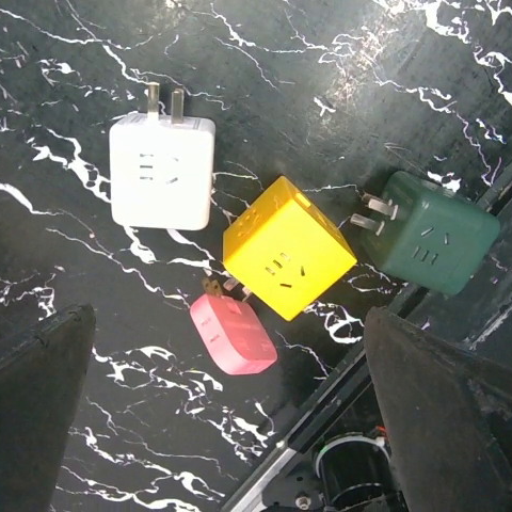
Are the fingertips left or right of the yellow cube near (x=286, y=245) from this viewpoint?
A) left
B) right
A) left

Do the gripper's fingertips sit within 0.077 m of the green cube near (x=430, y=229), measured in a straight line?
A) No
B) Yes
A) No

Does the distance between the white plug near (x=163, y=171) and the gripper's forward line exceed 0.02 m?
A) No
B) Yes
B) Yes

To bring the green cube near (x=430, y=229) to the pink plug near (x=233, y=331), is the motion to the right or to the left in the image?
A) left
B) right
A) left

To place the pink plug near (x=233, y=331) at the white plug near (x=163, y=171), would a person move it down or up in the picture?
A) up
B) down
A) up

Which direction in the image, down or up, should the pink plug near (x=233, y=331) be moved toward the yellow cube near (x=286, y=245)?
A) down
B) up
B) up

